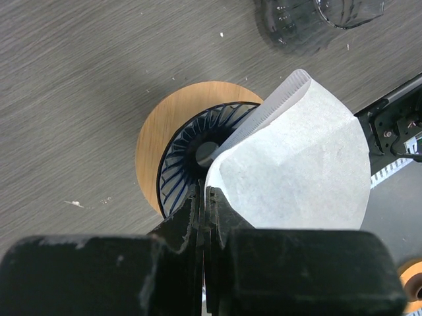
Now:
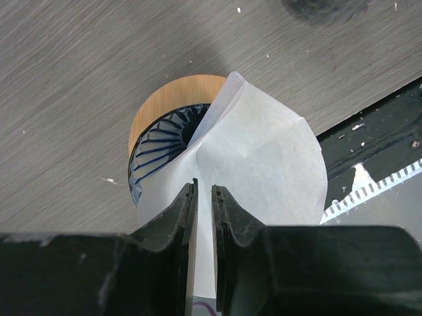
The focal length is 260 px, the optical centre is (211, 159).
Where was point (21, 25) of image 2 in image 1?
out of view
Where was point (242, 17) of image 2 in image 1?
[224, 41]
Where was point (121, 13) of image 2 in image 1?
[104, 24]
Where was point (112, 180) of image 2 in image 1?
[78, 202]
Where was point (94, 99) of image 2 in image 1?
[65, 111]
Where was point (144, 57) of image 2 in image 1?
[126, 71]
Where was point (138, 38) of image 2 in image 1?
[121, 51]
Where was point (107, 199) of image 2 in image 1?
[69, 225]
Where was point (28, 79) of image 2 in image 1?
out of view
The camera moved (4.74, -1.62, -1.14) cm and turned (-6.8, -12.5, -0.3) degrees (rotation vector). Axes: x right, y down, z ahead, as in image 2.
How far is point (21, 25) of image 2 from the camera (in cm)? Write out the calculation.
Same point in image 1: out of view, so can't triangulate
Depth ≈ 29.3 cm
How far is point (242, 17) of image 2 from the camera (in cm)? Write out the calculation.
Same point in image 1: (224, 41)
Lens distortion: small
With the camera's turn undone = (224, 41) rotated by (6.8, 12.5, 0.3) degrees = (286, -4)
Shift in x = 286 − 242 = 44 px
Pixels from centre = 286 − 211 = 75 px
Depth = (focal length × move right − pixels from centre × move ahead) / shift = (260 × 4.74 − 75 × (-1.14)) / 44 = (1232.4 − (-85.5)) / 44 = 1317.9 / 44 = 30.0 cm
